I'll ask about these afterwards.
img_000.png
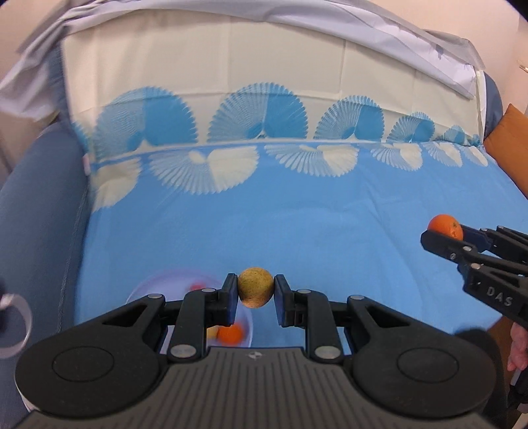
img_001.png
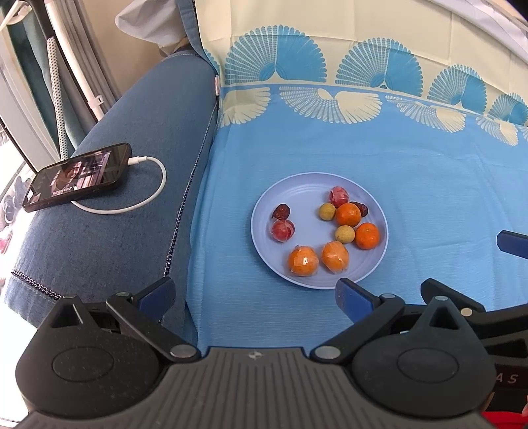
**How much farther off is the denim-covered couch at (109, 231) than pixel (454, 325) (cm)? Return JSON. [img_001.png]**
{"result_cm": 16}

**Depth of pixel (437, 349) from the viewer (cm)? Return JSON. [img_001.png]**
{"result_cm": 5}

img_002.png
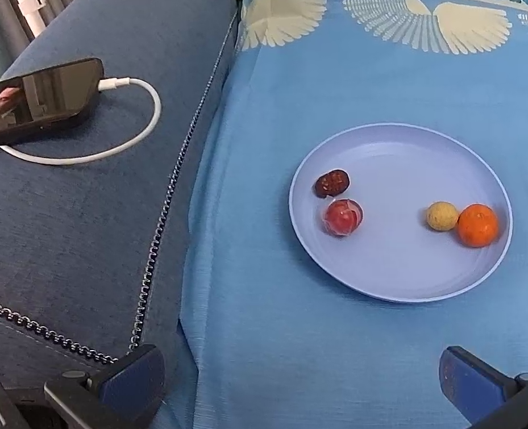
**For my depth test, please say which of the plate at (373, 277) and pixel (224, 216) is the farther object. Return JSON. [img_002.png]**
{"result": "pixel (224, 216)"}

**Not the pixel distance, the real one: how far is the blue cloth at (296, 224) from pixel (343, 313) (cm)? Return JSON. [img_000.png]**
{"result_cm": 40}

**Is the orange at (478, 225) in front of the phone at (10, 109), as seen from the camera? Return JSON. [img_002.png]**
{"result": false}

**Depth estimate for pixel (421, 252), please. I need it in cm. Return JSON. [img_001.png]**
{"result_cm": 31}

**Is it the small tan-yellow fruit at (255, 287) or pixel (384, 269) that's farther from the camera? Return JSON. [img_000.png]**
{"result": "pixel (384, 269)"}

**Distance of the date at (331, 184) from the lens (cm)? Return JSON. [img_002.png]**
{"result_cm": 38}

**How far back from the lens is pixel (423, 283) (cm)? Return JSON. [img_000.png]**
{"result_cm": 40}

